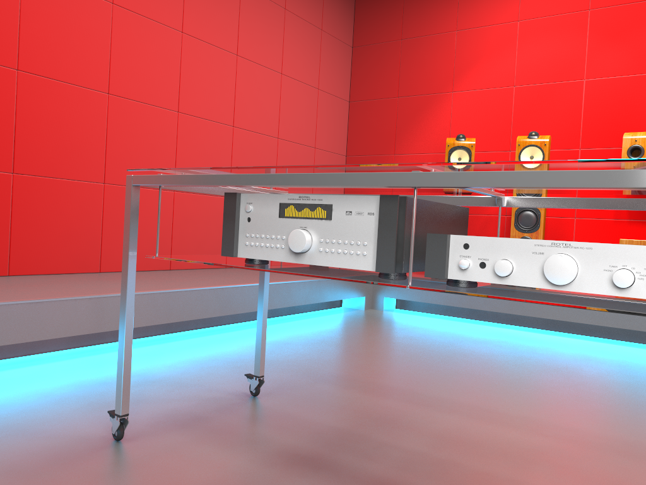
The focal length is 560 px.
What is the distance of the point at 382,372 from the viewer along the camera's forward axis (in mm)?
2281

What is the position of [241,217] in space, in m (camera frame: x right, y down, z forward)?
(-0.18, -0.05, 1.23)

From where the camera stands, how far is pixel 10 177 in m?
2.71

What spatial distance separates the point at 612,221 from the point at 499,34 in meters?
1.68

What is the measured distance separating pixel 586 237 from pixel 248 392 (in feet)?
10.1

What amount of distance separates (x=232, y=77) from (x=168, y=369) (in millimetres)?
2412

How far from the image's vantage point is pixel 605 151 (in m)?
3.96

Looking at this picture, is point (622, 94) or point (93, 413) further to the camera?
point (622, 94)

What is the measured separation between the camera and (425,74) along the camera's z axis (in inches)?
187

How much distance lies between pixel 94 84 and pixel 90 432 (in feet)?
7.13

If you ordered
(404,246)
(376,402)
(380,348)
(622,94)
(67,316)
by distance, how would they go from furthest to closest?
(622,94)
(380,348)
(67,316)
(376,402)
(404,246)

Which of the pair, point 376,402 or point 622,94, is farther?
point 622,94

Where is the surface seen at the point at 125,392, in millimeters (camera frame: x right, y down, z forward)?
(-495, 376, 1404)

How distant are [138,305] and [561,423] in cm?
170

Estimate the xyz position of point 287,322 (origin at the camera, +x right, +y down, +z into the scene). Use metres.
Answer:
(-0.21, 0.48, 3.34)

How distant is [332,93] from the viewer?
4.93m

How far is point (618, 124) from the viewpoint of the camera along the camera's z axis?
391cm

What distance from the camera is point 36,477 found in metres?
1.20

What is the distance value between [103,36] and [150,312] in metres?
1.62

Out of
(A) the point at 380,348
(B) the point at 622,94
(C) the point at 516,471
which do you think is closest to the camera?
(C) the point at 516,471

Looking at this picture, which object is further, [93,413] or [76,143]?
[76,143]

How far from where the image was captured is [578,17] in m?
4.07

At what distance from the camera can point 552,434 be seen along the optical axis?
1.66 m
